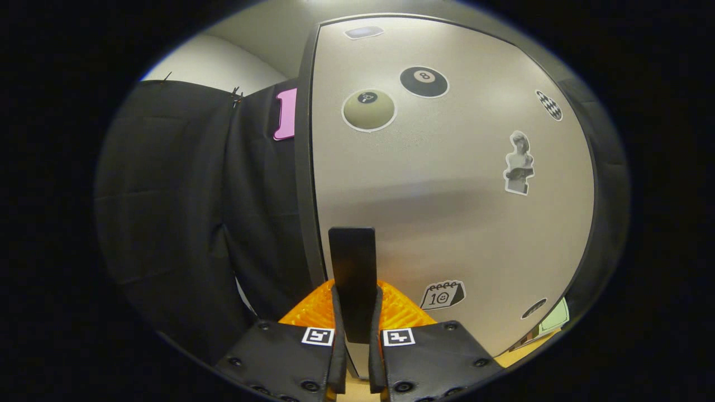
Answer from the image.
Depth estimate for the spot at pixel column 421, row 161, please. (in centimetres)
14
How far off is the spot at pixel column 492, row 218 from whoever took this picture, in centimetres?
13
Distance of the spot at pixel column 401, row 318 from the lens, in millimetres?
80
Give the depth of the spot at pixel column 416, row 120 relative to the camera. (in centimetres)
14
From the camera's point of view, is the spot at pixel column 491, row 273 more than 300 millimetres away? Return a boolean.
false
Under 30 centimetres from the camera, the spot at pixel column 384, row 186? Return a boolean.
true
